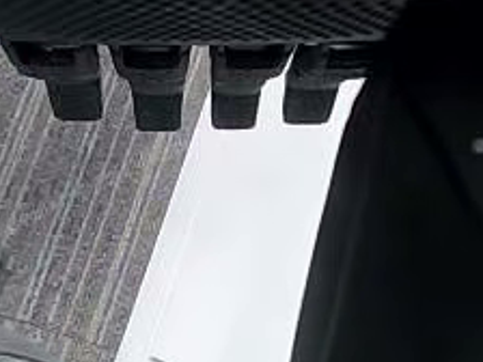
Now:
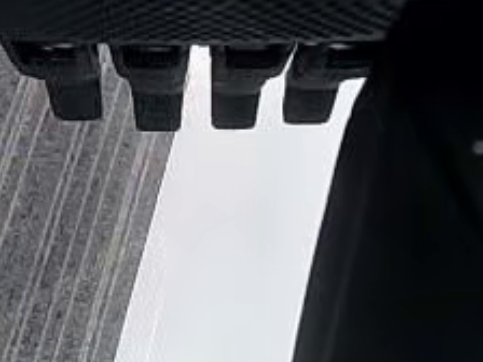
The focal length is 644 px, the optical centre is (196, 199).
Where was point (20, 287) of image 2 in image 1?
[63, 179]
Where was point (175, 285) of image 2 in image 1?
[214, 186]
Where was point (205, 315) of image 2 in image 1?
[239, 215]
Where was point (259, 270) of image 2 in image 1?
[295, 171]
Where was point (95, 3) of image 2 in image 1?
on the gripper
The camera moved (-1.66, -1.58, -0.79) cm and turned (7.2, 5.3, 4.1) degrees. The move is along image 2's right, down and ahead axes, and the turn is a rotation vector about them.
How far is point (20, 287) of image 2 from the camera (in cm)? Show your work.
Match in image 1: (63, 179)
Lens distortion: small
With the camera's turn undone = (63, 179) rotated by (-7.2, -5.3, -4.1) degrees = (0, 273)
Parallax in x = 0 - 20 = -20 px
Pixels from centre = 0 - 196 = -196 px
Depth = (focal length × move right - pixels from centre × move ahead) / parallax = (644 × (-1.66) - (-196) × (-0.79)) / (-20) = (-1069.04 - 154.84) / (-20) = -1223.88 / (-20) = 61.2 cm
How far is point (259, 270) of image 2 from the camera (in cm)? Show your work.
Match in image 1: (295, 171)
Lens distortion: small
With the camera's turn undone = (295, 171) rotated by (-7.2, -5.3, -4.1) degrees = (235, 247)
Parallax in x = 235 - 259 = -24 px
Pixels from centre = 235 - 196 = 39 px
Depth = (focal length × move right - pixels from centre × move ahead) / parallax = (644 × (-1.66) - 39 × (-0.79)) / (-24) = (-1069.04 - (-30.81)) / (-24) = -1038.23 / (-24) = 43.3 cm
